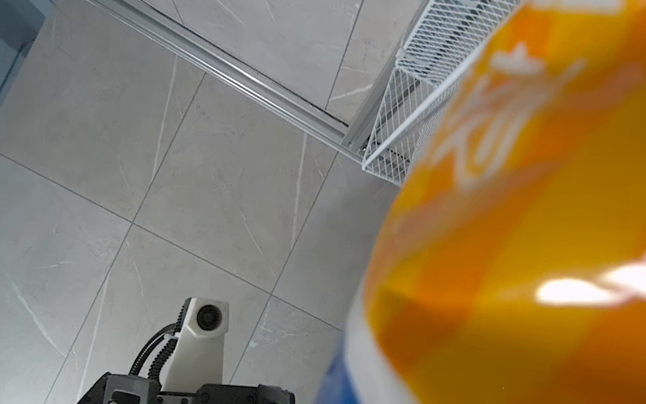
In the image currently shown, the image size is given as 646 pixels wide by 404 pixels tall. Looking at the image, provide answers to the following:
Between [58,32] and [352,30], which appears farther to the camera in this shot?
[58,32]

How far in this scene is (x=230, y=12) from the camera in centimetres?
60.6

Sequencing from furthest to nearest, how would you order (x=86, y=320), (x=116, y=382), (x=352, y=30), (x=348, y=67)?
(x=86, y=320) > (x=348, y=67) > (x=352, y=30) > (x=116, y=382)

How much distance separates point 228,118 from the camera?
0.77 metres

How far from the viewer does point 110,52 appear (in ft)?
2.49

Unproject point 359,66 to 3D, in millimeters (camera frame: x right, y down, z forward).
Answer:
(45, -149, 550)

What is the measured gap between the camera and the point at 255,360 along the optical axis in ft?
2.40

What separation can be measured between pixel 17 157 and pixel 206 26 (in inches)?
13.83

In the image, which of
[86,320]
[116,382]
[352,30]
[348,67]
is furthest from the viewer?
[86,320]

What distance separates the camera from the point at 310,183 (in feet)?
2.52

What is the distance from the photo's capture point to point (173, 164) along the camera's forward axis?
74.9 centimetres

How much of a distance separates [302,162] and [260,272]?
0.19 m

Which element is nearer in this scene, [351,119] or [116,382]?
[116,382]

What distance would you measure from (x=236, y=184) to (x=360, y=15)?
1.251 ft

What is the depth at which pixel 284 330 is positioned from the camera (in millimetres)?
740

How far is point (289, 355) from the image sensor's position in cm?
73.7

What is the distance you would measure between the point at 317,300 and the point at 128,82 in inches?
17.70

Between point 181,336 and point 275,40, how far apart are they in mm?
388

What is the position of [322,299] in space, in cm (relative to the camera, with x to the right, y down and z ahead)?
(-0.1, 16.3, 75.1)

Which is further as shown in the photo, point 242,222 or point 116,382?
point 242,222

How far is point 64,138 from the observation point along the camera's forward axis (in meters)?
0.74

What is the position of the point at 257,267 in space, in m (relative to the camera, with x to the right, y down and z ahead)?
(-0.111, 0.109, 0.746)

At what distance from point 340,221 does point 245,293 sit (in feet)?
0.66
